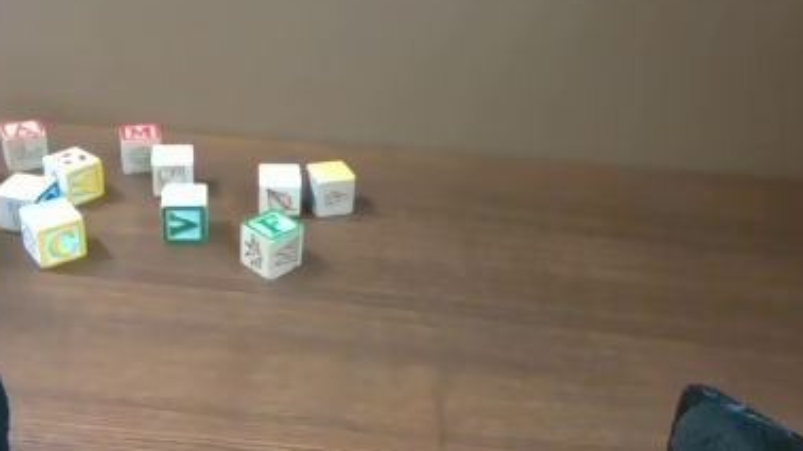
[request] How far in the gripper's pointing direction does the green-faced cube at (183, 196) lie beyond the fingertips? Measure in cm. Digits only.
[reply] 34.6
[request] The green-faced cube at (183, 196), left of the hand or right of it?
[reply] left
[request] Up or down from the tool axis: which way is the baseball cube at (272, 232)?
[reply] down
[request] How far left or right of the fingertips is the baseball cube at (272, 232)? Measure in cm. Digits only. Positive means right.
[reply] -4.3
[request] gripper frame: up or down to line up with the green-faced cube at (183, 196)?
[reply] down
